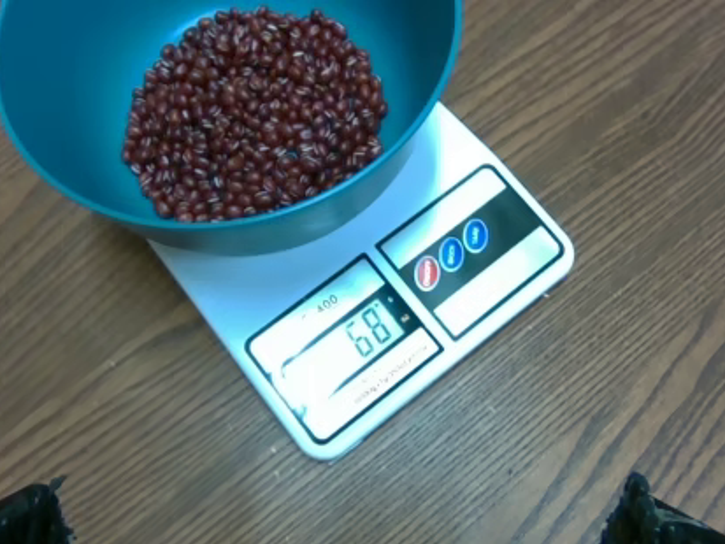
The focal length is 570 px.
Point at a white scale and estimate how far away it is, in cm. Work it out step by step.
Location: (402, 288)
Edge pixels: (235, 359), (498, 160)
Size in pixels = sqrt((498 - 235)^2 + (359 - 160)^2) = 330 px
Physical size: about 15.1 cm
Distance from the camera = focal length * physical size / size in pixels = 570 * 15.1 / 330 = 26.1 cm
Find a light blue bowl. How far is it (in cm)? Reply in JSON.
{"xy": [74, 46], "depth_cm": 23.5}
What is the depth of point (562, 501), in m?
0.24
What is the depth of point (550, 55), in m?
0.31
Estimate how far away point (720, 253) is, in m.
0.27
